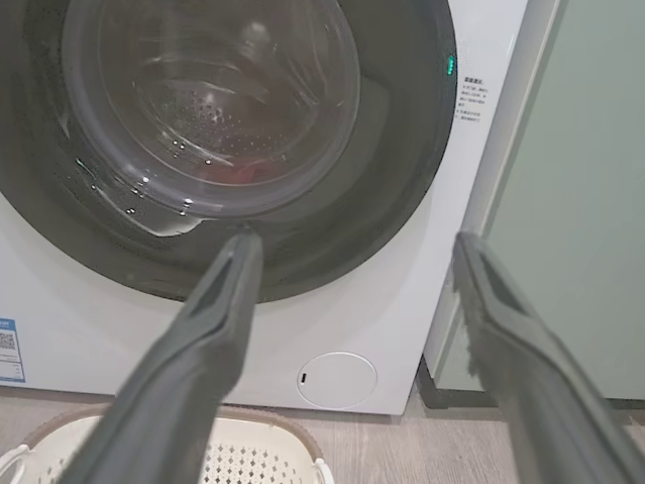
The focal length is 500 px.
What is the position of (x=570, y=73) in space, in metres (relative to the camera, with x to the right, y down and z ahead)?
(0.269, -0.183, 0.501)

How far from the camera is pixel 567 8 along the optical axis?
466mm

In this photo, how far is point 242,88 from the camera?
1.757ft

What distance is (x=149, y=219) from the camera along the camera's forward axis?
0.573 metres

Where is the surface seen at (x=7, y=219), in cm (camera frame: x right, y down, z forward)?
(-35.4, -2.7, 59.0)

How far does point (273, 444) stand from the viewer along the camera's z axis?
0.590 m

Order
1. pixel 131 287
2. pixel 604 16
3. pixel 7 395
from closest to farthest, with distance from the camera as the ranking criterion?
pixel 604 16 → pixel 131 287 → pixel 7 395

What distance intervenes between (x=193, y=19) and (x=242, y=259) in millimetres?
468

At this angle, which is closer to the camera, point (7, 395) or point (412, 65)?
point (412, 65)

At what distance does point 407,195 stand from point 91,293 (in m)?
0.406

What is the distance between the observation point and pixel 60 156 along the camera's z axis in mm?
535

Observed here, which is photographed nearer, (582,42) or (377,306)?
(582,42)

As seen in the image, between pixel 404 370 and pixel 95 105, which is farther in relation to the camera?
pixel 404 370

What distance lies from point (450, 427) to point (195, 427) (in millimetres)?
794

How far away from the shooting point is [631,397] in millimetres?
785

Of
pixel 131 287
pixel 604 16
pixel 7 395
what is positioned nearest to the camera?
pixel 604 16

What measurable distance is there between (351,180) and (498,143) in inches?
7.04

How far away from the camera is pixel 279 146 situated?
562 millimetres

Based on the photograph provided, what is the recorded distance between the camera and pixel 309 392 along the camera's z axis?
0.742 meters

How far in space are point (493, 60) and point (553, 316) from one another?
38.5cm

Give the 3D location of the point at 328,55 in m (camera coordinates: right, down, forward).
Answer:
(0.005, -0.192, 0.495)

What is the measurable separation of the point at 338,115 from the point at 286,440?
0.363 m

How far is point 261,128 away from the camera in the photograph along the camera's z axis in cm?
55.7
